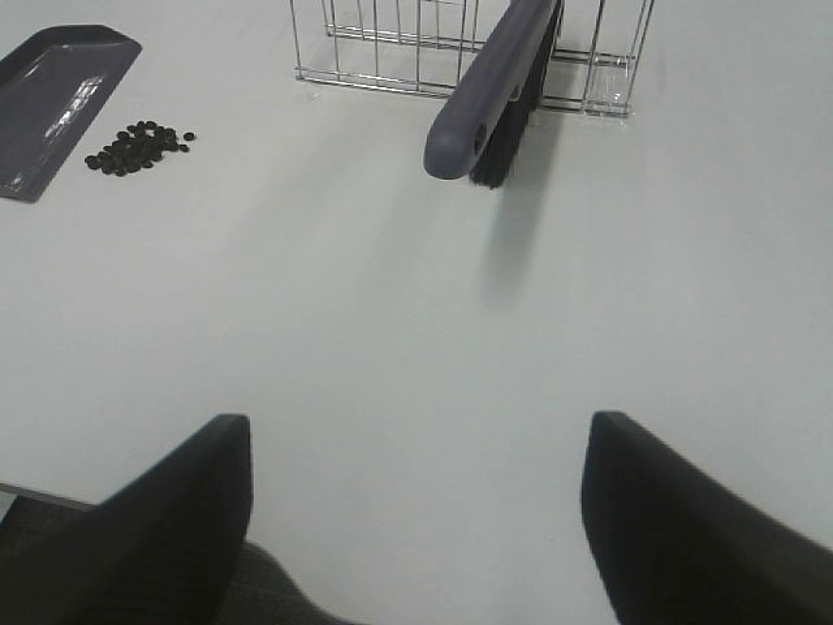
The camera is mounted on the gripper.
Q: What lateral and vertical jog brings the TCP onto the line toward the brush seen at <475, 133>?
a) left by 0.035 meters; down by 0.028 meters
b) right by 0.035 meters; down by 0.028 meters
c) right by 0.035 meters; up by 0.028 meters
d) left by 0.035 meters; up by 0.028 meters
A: c
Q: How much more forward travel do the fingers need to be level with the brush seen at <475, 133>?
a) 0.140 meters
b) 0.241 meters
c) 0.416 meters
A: b
